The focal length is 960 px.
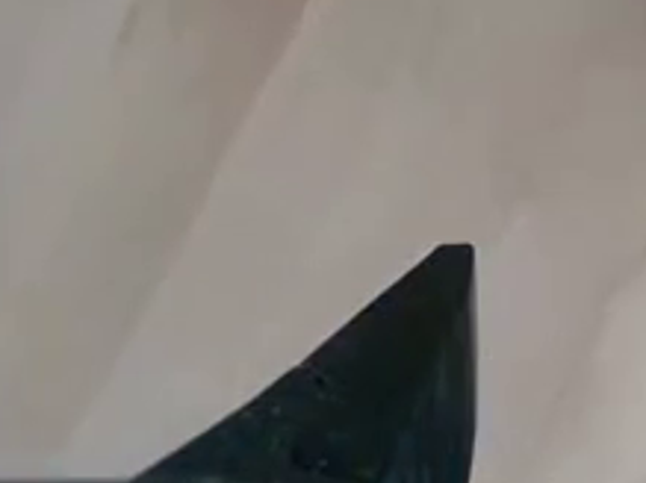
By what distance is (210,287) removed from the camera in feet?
1.08

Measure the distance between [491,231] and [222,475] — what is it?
26.5 centimetres

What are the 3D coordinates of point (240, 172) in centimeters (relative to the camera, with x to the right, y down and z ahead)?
(-2.5, -2.3, 31.9)

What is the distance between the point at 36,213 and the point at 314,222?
0.292ft

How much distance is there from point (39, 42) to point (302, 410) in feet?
0.88

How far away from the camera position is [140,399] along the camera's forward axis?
0.34 meters

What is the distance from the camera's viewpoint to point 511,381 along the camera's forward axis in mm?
334

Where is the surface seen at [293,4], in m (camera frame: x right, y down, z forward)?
(-0.008, -0.076, 0.302)

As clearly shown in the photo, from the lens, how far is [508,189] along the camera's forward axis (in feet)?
1.03

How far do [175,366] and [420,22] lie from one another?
143mm

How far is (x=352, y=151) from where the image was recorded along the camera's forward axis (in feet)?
1.03

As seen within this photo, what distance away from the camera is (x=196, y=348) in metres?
0.34

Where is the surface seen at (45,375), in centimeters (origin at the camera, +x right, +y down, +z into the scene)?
(-9.0, 4.3, 34.4)

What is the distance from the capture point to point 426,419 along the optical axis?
3.08 inches

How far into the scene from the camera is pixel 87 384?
1.127 ft

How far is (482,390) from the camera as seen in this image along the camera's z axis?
33.6 centimetres
